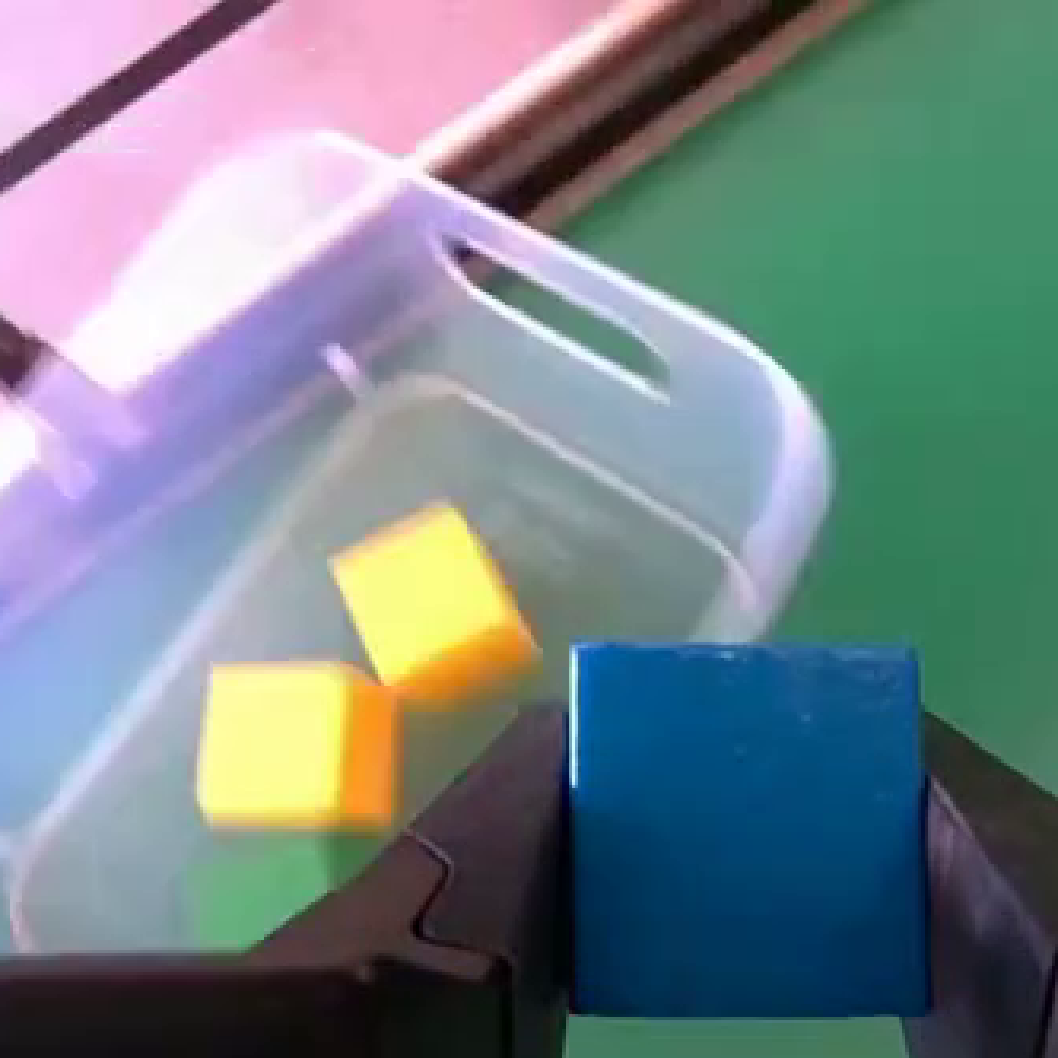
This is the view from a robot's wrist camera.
Question: the small yellow cube located at <440, 621> broader than 14 mm
(Y/N)
Answer: Y

Question: What's the camera depth reading for the small yellow cube located at <440, 621> in millimetres? A rough figure will do.
Answer: 212 mm

Question: What would you say the width of the blue cube located at <751, 891> is in millimetres? A rough figure will do.
Answer: 29 mm

